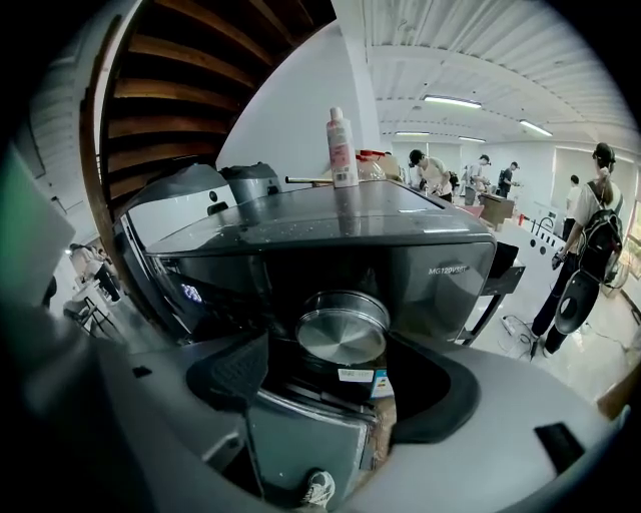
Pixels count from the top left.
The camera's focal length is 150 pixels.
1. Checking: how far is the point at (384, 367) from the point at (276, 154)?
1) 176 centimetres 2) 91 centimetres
1
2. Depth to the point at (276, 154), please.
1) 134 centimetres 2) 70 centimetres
1
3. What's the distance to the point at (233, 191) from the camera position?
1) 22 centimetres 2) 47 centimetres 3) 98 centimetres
3
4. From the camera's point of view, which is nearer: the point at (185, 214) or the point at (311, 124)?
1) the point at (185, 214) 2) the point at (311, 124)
1
